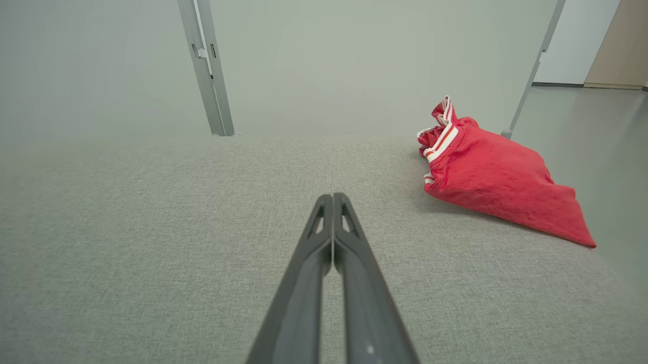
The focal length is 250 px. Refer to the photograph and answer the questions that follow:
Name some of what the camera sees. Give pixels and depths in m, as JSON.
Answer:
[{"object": "whole garment", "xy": [496, 177], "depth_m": 0.276}]

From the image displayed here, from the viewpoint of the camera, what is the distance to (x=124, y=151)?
1.369ft

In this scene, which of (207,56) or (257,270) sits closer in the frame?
(257,270)

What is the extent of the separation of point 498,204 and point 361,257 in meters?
0.27

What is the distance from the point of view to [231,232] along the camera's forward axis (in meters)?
0.26

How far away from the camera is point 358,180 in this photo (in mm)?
340

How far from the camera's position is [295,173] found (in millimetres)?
351

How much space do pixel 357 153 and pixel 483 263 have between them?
23.6 centimetres

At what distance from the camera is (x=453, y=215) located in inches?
11.27

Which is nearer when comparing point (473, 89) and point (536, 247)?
point (536, 247)

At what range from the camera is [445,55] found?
0.72 m

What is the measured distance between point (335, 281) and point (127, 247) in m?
0.20

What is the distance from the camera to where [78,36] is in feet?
2.12

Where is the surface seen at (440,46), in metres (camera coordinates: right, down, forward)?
(0.340, -0.388, 0.708)

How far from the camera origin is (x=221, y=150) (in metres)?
0.42

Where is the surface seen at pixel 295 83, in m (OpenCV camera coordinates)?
(-0.078, -0.291, 0.745)

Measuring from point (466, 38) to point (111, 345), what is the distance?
0.94 meters

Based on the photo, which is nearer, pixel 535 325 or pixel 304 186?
pixel 535 325
